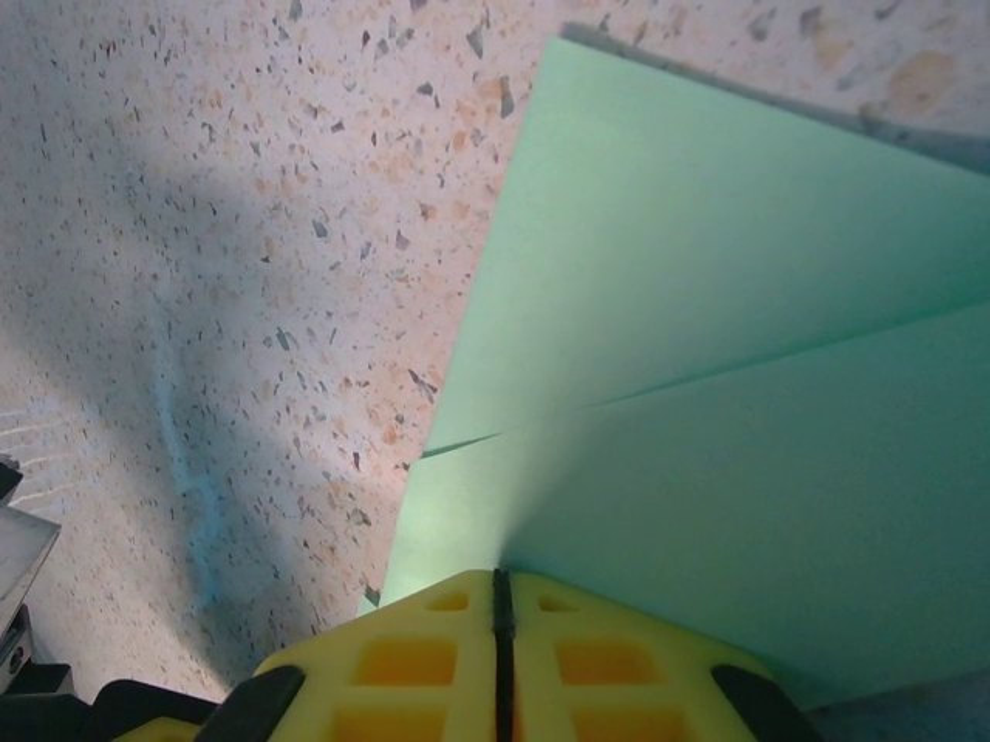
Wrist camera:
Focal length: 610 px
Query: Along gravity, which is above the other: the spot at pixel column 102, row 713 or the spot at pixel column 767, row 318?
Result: spot at pixel column 102, row 713
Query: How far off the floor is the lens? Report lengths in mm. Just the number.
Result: 64
